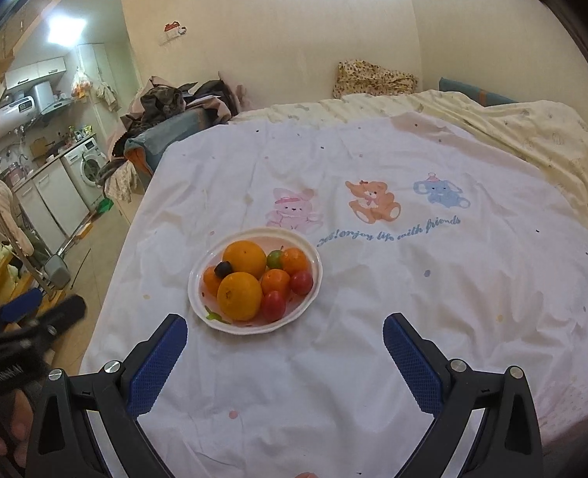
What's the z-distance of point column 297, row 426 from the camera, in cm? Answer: Roughly 18.0 cm
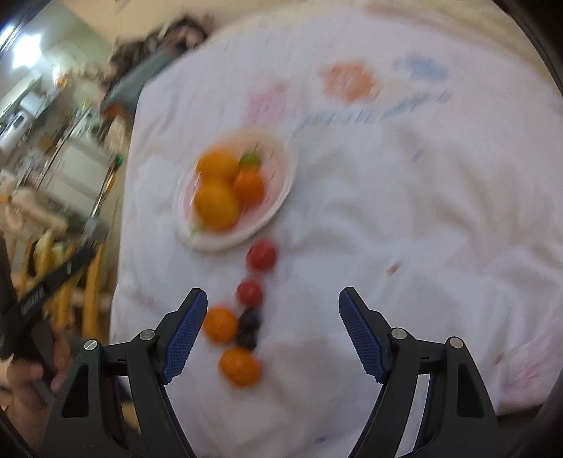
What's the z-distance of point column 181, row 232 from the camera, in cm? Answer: Roughly 28.2 cm
